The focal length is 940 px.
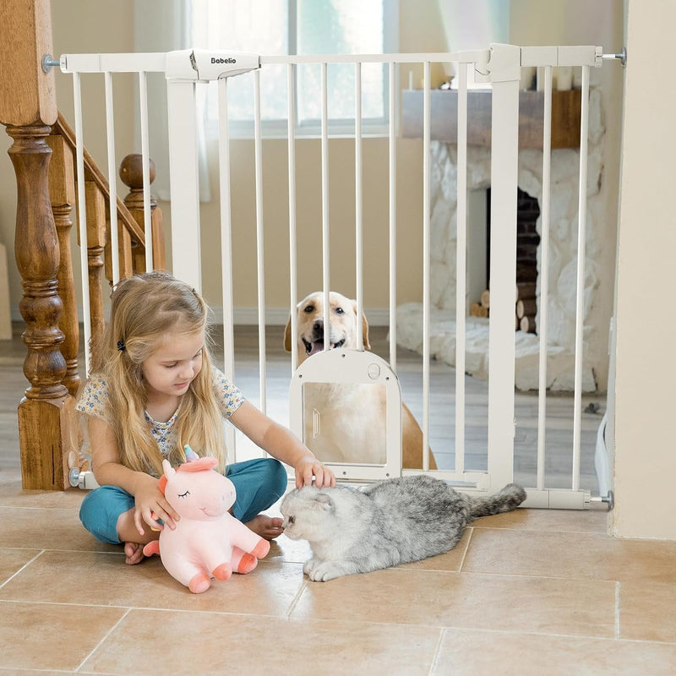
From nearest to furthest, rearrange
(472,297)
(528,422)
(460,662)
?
(460,662)
(528,422)
(472,297)

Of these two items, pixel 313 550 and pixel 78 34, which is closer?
pixel 313 550

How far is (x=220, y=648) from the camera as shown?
1422mm

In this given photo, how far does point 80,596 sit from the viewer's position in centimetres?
162

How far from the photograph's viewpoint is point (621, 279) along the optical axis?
1.80 meters

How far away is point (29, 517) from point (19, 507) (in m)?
0.08

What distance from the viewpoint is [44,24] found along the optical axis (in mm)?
2061

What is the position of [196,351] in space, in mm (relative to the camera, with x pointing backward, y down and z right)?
(-1774, 26, -268)

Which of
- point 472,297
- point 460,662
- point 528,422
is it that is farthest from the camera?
point 472,297

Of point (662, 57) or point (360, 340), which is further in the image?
point (360, 340)

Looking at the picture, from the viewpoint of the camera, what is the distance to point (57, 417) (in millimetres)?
2195

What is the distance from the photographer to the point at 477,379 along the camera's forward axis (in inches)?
171

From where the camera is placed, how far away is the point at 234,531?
5.54ft

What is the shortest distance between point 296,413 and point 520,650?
83 cm

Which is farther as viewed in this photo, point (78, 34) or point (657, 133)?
point (78, 34)

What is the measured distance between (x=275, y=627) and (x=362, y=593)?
0.19 m

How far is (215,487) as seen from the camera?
1.62 m

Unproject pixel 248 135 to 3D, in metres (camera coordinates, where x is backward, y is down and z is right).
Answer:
(-5.74, -1.24, -0.55)

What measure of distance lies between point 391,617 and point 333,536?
0.70 feet

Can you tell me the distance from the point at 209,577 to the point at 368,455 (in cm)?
67

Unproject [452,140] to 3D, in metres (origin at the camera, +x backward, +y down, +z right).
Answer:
(-4.86, -1.02, 0.59)

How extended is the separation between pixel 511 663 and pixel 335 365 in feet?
2.78

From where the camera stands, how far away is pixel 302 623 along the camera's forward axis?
59.2 inches
